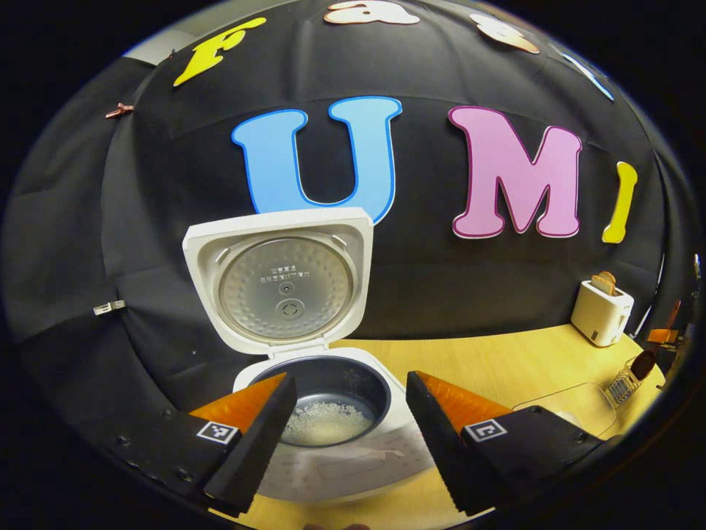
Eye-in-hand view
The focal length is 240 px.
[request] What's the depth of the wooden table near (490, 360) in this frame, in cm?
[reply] About 48.8 centimeters from the camera.
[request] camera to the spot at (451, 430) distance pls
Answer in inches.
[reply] The depth is 2.7 inches.
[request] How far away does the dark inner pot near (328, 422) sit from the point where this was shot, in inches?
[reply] It's about 12.2 inches away.
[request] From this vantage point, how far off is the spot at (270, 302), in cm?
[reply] Looks like 32.0 centimeters.
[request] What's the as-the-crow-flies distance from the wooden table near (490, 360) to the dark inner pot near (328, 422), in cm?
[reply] roughly 43.5 centimeters
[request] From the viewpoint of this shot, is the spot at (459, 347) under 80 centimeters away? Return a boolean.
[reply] True
